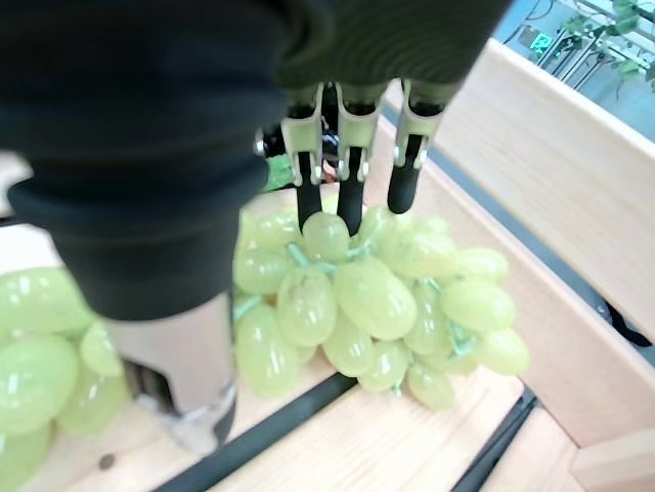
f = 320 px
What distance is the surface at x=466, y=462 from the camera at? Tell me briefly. 160 mm.
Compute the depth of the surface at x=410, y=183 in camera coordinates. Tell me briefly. Roughly 150 mm.
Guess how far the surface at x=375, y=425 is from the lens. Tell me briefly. It's about 154 mm away.
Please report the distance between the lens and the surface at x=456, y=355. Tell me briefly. About 131 mm.
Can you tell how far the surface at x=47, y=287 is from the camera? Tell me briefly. 111 mm or so.
